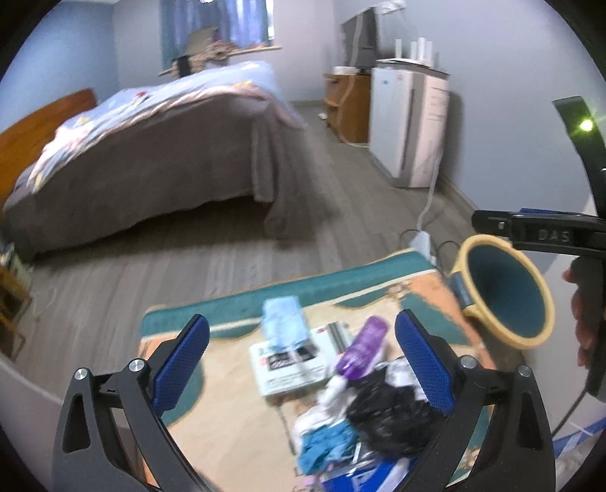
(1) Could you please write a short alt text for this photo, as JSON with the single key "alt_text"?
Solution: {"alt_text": "A gripper's open jaws above a cluttered patterned mat in a bedroom, with a bed and a small white cabinet-like appliance in the background."}
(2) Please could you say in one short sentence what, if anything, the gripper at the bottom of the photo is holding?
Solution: The gripper's jaws are open and don't appear to be holding anything.
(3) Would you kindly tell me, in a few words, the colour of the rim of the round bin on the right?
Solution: Yellow
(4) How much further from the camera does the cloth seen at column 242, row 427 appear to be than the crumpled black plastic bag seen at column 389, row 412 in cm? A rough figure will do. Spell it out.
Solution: Six centimetres.
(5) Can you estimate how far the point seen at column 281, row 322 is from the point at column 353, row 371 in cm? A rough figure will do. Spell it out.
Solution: Eleven centimetres.
